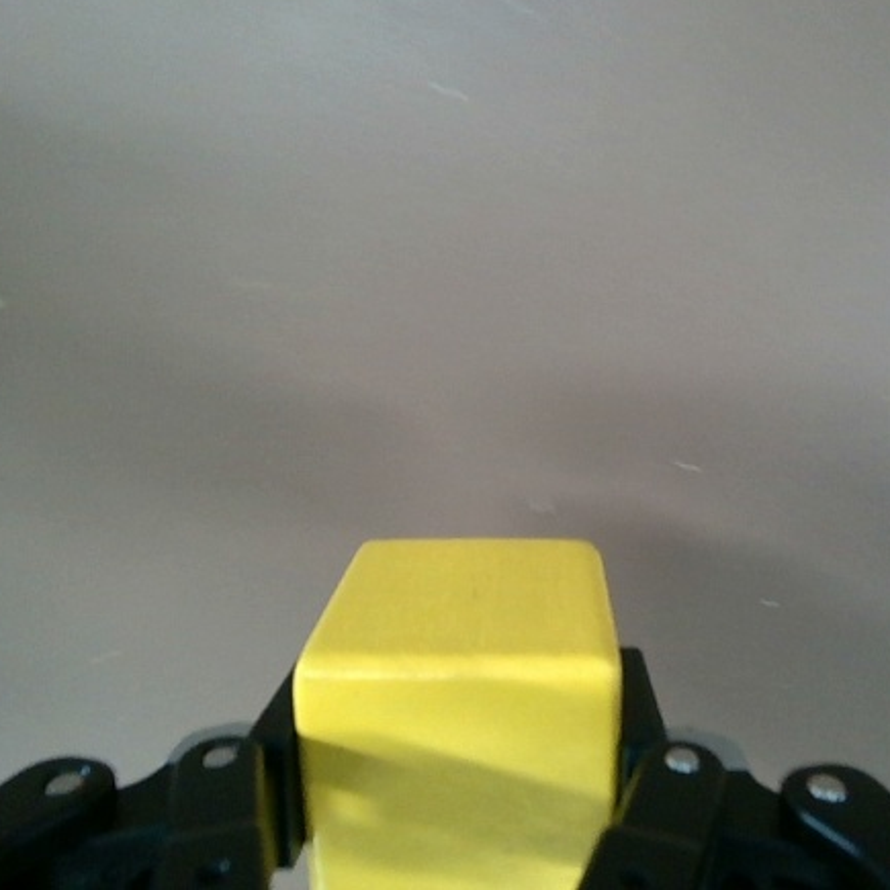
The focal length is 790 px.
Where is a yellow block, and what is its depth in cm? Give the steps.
Position in the image: (459, 670)
Endpoints: (295, 715), (618, 715)
Span in the image = 618 - 295 = 323 px
Actual span: about 4.9 cm
Distance from the camera = focal length * actual span / span in the image = 790 * 4.9 / 323 = 12.0 cm
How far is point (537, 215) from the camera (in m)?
0.263
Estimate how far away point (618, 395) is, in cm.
27.5
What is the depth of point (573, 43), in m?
0.250
